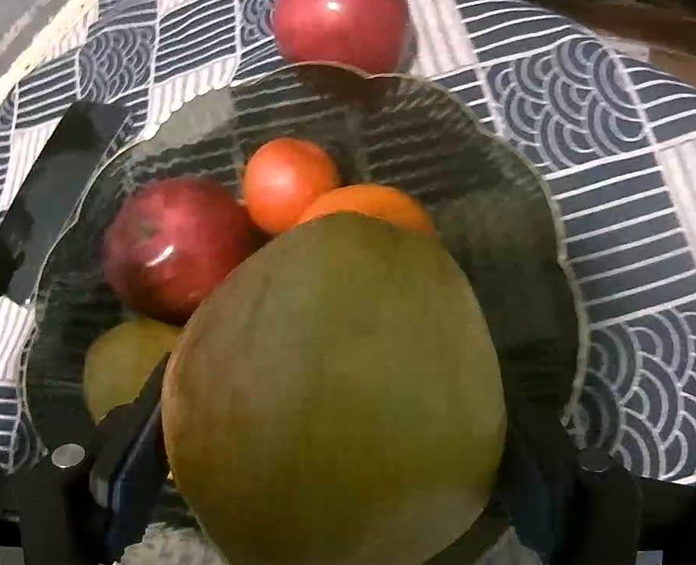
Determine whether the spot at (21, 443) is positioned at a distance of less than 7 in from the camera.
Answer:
no
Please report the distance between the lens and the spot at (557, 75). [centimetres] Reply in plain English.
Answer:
The distance from the camera to the spot at (557, 75) is 20.8 cm.
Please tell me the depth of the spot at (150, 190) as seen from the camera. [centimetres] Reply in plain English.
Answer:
The camera is separated from the spot at (150, 190) by 19.7 cm.
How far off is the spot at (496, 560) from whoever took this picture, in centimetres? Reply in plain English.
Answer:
Seen from the camera, the spot at (496, 560) lies at a depth of 15.3 cm.
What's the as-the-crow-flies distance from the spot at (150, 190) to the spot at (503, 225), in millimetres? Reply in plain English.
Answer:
The vector from the spot at (150, 190) to the spot at (503, 225) has a length of 158 mm.
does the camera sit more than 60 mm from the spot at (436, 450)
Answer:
yes
